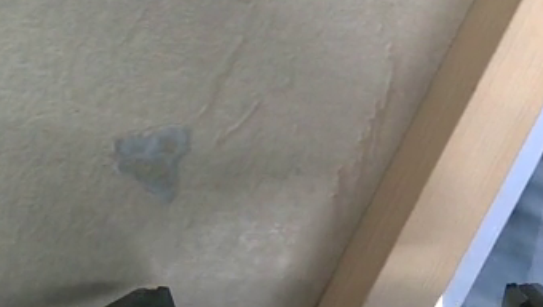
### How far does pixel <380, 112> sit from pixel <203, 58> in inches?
1.8 in.

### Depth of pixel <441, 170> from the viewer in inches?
6.3 in.

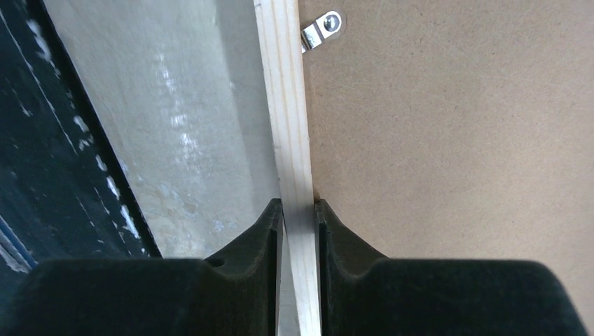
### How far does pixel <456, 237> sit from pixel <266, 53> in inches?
6.7 in.

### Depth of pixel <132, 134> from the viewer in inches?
5.8 in.

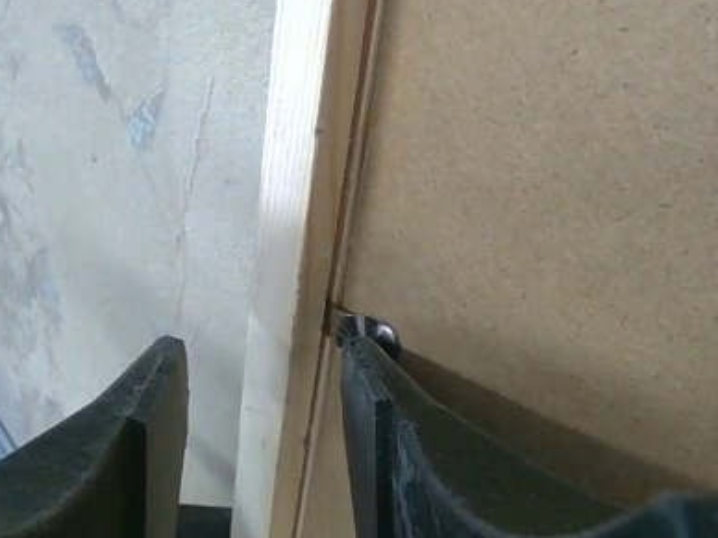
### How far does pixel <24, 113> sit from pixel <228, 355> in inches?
5.9 in.

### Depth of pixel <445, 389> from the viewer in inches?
5.8 in.

